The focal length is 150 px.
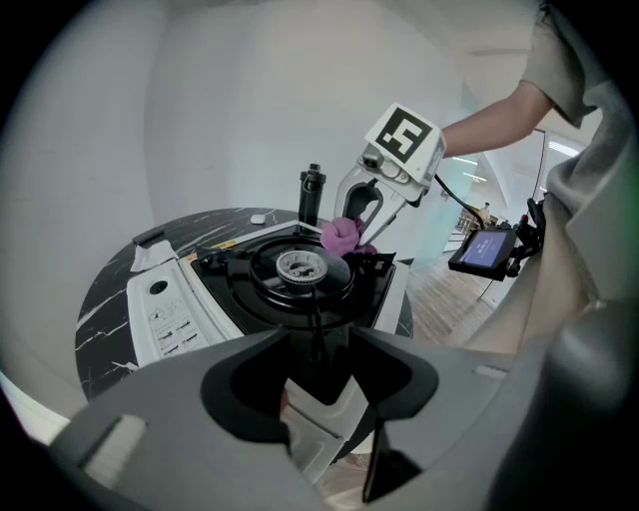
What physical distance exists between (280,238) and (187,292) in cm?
15.8

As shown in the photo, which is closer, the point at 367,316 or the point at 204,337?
the point at 204,337

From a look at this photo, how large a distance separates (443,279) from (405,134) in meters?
2.50

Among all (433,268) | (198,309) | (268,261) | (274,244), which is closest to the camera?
(198,309)

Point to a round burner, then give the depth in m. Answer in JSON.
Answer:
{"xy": [300, 264], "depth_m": 0.207}

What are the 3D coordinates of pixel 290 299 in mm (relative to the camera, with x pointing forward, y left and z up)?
(135, 27, -42)

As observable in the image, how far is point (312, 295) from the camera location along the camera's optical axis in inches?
5.54

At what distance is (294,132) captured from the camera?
0.71 meters

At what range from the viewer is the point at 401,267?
22.4 cm

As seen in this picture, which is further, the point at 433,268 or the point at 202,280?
the point at 433,268

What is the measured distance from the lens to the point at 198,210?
0.75 m

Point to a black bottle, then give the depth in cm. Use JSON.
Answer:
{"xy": [313, 190], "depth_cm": 46.6}

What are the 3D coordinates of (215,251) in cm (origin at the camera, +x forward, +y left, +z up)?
(16.1, 12.6, 0.5)

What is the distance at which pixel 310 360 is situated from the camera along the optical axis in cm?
10.9

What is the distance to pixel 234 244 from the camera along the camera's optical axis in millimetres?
217

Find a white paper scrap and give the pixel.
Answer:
(150, 255)

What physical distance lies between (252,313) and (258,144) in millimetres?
920

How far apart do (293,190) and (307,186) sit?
1.640 feet

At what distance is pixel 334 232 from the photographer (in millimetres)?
195

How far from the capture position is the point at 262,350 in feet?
0.25
